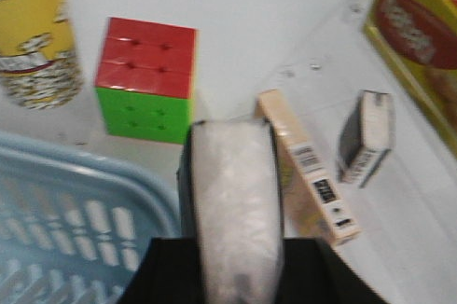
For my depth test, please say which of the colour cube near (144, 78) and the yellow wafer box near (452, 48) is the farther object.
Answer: That would be the colour cube.
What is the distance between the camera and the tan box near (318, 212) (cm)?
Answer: 39.2 centimeters or so.
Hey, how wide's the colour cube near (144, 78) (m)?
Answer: About 0.087 meters.
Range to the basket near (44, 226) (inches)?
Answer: 14.0 inches.
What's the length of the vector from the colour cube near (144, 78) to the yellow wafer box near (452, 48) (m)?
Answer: They're about 0.256 meters apart.
